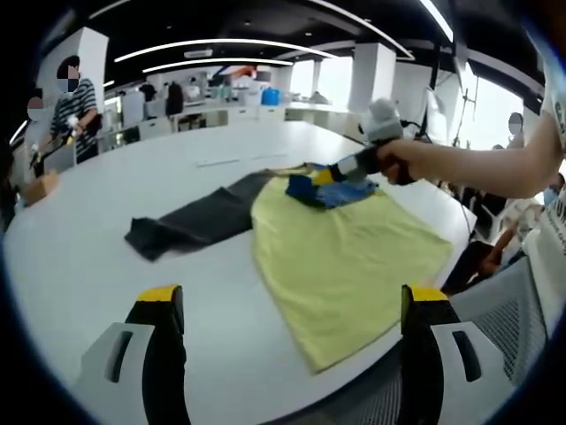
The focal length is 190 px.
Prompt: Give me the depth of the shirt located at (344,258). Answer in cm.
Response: 26.6 cm.

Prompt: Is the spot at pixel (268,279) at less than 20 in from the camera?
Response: Yes.

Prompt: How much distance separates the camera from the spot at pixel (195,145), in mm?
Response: 664 mm.

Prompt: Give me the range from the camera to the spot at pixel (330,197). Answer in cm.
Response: 39.5 cm.

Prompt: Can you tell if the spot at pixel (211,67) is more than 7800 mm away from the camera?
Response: No.

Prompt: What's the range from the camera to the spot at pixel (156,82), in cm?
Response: 371.8 cm.

